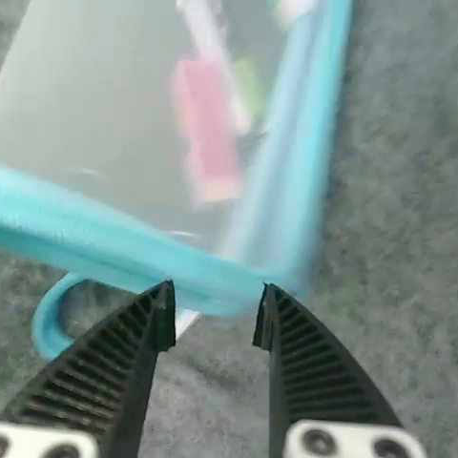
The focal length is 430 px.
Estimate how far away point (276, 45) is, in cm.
23.2
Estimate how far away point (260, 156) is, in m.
0.230
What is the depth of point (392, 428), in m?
0.078
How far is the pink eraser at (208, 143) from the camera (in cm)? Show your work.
Actual size ≈ 7.5 cm
Edge pixels: (194, 60), (218, 199)
Apparent size = sqrt((218 - 194)^2 + (199 - 60)^2) = 141 px
Distance from the camera = focal length * actual size / apparent size = 430 * 7.5 / 141 = 22.9 cm
